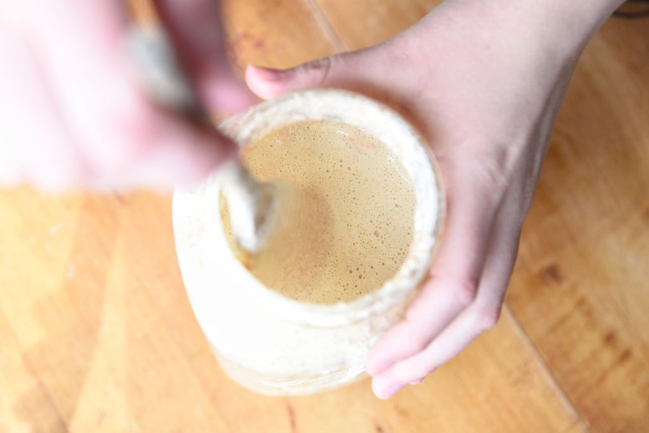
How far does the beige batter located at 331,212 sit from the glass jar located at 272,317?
Best guess: 62 millimeters.
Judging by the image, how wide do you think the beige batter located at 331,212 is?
Roughly 80 millimeters.
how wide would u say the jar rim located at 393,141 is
96 millimeters
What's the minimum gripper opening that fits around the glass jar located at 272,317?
I'd say 104 millimeters.
